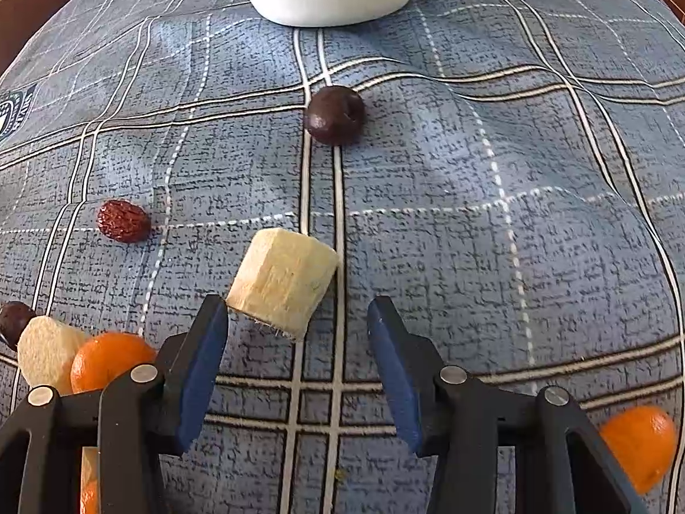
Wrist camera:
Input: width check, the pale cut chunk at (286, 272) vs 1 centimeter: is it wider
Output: Yes.
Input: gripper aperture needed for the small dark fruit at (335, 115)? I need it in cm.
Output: 2.7
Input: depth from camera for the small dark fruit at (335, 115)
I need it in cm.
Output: 15.9
